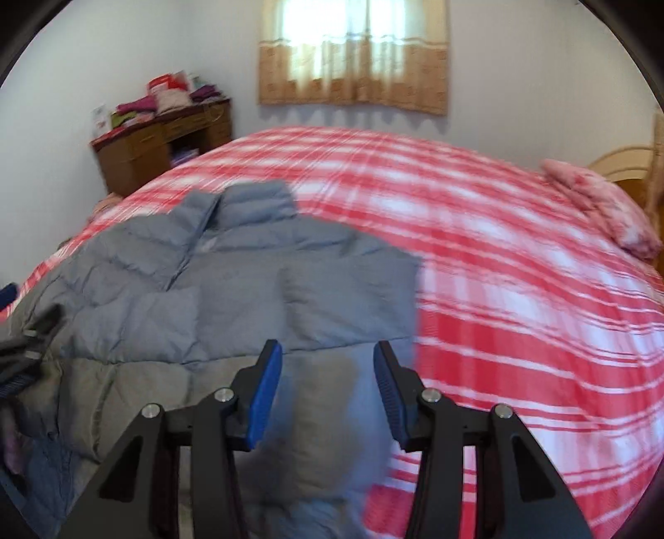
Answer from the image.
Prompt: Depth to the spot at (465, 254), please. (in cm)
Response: Around 29.0 cm.

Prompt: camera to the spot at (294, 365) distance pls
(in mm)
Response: Close to 160 mm.

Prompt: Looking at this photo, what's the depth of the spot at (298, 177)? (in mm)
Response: Roughly 487 mm.

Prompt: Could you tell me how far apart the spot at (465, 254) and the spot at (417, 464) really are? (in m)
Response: Roughly 0.255 m.

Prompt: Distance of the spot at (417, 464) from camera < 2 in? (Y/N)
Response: N

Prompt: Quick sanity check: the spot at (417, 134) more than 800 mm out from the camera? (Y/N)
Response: Y

